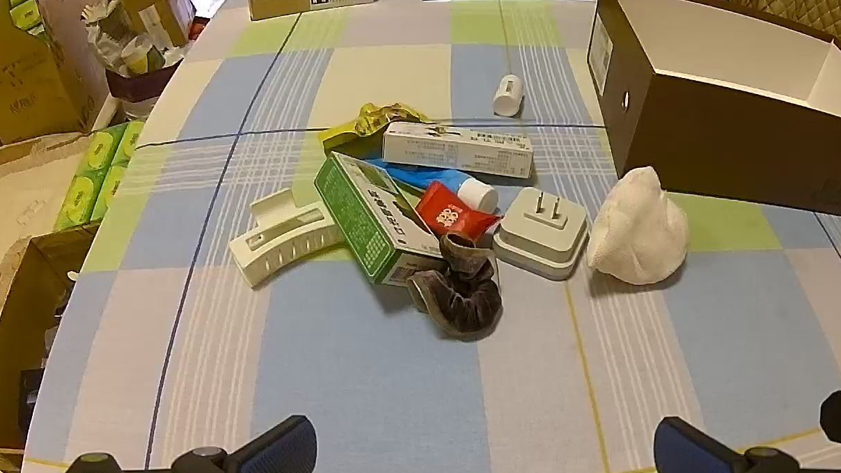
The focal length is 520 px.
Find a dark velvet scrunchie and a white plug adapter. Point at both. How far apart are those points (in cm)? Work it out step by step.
Dark velvet scrunchie: at (462, 291), depth ~ 34.9 cm
White plug adapter: at (544, 232), depth ~ 37.7 cm
Gap in the image plane ~ 7.3 cm
Depth gap = 37.7 - 34.9 = 2.8 cm
Total distance = sqrt(gap in the image plane**2 + depth gap**2) = sqrt(7.3**2 + 2.8**2) = 7.8 cm
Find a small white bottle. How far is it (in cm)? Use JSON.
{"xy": [509, 94], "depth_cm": 49.0}
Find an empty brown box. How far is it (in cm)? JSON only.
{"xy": [744, 145], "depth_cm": 41.0}
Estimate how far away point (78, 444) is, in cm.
26.7
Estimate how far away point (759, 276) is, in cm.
40.7
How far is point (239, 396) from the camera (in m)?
0.307
